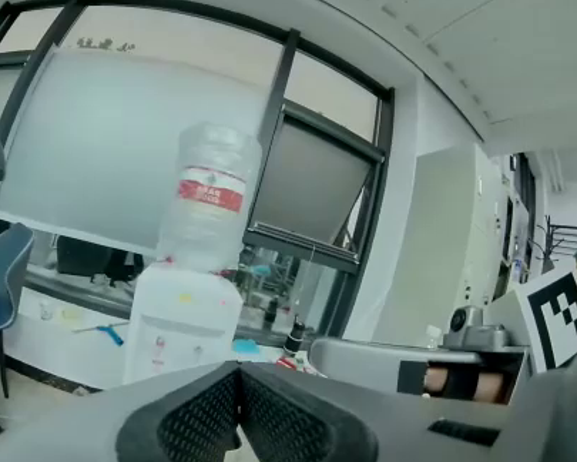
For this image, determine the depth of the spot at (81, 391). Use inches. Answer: 20.5 in
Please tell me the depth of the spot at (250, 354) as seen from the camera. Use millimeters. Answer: 1112 mm
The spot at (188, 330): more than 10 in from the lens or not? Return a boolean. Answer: true
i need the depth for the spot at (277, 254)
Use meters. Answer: 1.453 m
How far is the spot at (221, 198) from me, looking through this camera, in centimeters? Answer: 57.9 cm
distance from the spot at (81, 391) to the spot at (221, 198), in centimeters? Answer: 108.4 cm
